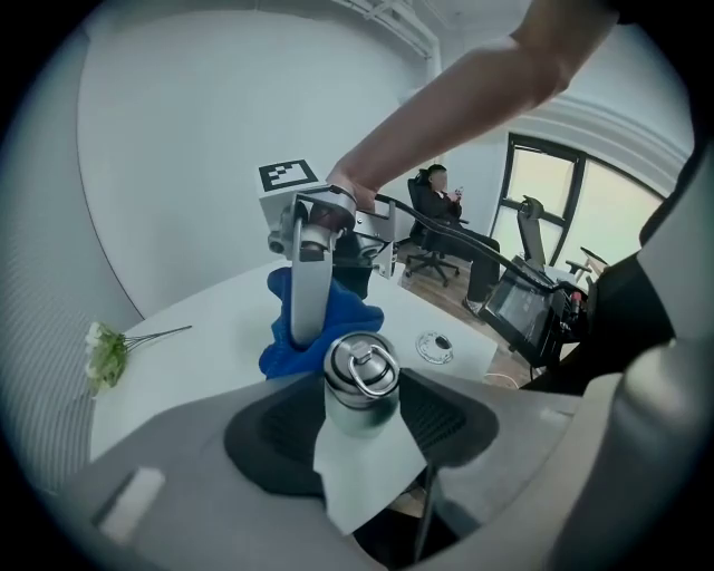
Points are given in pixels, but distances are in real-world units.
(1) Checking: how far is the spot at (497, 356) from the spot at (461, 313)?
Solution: About 0.48 metres
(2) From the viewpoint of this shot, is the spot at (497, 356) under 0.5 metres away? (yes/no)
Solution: No
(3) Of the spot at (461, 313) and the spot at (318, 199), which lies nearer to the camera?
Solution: The spot at (318, 199)
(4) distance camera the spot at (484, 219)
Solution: About 1.87 metres
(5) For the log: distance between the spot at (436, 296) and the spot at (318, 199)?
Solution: About 1.67 metres
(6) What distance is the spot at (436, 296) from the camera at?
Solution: About 1.59 metres
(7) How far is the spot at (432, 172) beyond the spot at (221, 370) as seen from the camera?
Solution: About 1.17 metres
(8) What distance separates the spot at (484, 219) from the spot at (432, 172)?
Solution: About 1.10 metres
